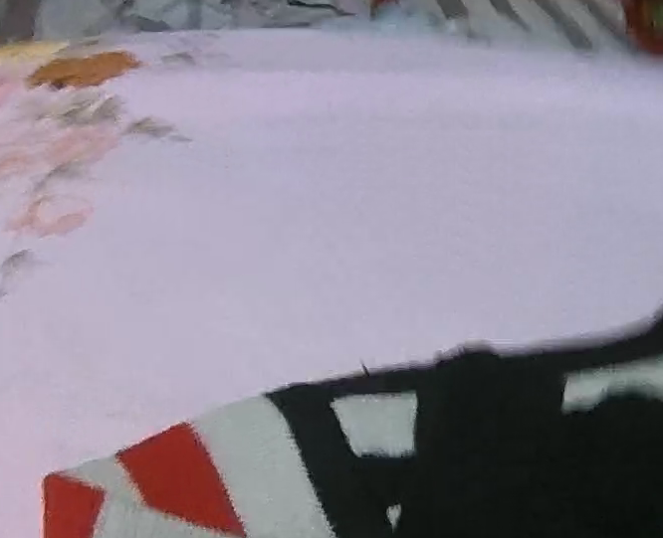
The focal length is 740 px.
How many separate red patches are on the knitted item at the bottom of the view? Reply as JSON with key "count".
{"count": 2}

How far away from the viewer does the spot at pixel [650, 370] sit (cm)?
20.5

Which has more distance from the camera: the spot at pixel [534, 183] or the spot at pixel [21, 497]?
spot at pixel [534, 183]

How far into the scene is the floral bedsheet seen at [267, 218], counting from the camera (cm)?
26.3

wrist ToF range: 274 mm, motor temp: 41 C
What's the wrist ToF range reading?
274 mm

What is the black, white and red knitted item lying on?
a pale floral cloth

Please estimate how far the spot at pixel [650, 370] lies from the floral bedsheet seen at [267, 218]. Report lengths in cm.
13.9

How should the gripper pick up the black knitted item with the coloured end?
pinch a fold and lift gently

